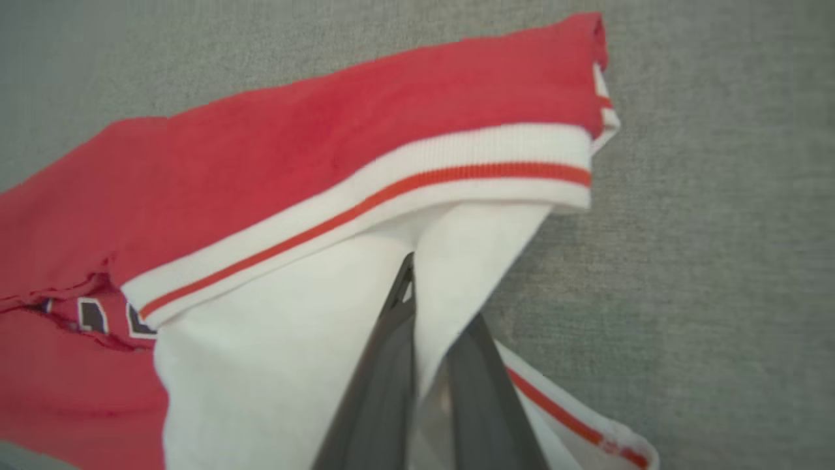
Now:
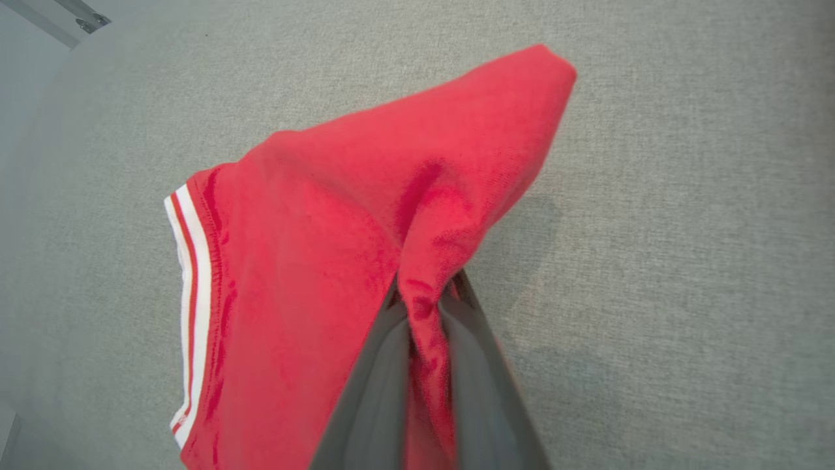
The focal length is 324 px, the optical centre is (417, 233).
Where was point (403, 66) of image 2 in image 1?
out of view
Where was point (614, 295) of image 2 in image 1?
[718, 126]
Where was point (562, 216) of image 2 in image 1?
[617, 27]
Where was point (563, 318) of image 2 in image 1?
[643, 173]
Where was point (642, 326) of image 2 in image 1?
[771, 164]
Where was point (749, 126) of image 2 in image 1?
out of view
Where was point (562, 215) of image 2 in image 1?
[617, 26]
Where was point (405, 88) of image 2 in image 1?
out of view
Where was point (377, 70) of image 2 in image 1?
out of view
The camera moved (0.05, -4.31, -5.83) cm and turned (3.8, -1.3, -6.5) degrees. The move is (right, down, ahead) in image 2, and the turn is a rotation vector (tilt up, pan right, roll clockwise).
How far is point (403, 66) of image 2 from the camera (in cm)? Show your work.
Same point in image 1: out of view, so can't triangulate
Estimated depth ≈ 21.8 cm
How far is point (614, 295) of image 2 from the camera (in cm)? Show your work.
Same point in image 1: (718, 126)
Lens distortion: too large to triangulate
Estimated depth ≈ 14.7 cm
